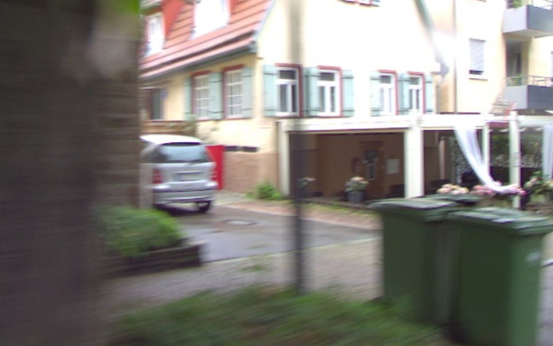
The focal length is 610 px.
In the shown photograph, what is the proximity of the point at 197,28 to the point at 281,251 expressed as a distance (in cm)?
1164

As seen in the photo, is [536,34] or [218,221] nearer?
[218,221]

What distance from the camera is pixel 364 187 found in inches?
689

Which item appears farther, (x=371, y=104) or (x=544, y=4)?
(x=544, y=4)

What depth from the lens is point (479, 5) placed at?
76.0ft

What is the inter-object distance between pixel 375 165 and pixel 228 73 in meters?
5.05

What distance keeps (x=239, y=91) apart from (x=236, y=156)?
1991 mm

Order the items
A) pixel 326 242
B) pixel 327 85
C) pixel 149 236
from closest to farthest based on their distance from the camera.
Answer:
pixel 149 236 < pixel 326 242 < pixel 327 85

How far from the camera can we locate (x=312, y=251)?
29.9 ft

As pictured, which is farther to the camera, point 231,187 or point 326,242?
point 231,187

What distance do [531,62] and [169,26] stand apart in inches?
591

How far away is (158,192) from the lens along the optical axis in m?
11.9

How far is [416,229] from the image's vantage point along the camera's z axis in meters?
5.47

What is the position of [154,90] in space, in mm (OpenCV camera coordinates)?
(-4024, -2594, 19771)

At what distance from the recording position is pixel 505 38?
80.5 ft

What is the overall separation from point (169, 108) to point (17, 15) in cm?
1716

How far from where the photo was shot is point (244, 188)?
1637 cm

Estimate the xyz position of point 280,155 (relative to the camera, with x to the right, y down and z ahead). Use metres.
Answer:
(0.06, -0.46, 16.38)

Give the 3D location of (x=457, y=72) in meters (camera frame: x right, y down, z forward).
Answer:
(6.12, -3.33, 22.00)

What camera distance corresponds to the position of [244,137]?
54.5 feet

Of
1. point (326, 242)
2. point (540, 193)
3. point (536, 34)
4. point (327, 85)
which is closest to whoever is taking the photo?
point (326, 242)

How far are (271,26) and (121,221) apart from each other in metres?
10.2

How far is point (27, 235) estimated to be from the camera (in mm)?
6186
